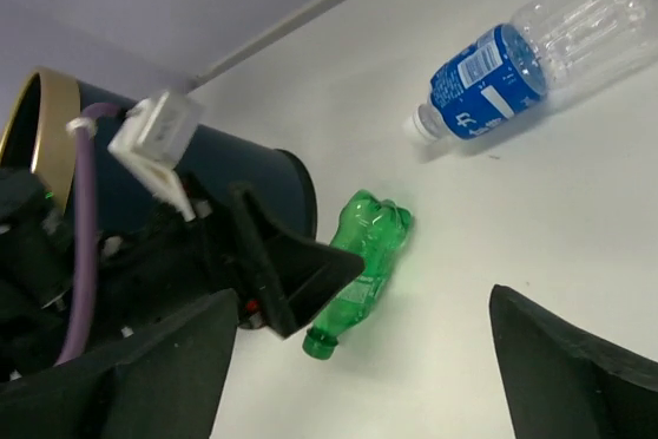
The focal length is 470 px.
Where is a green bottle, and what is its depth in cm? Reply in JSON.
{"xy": [373, 225], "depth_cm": 39.4}
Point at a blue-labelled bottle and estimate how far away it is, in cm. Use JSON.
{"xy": [601, 25], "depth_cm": 30.4}
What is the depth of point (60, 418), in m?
0.067
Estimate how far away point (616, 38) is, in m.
0.311
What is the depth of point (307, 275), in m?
0.309
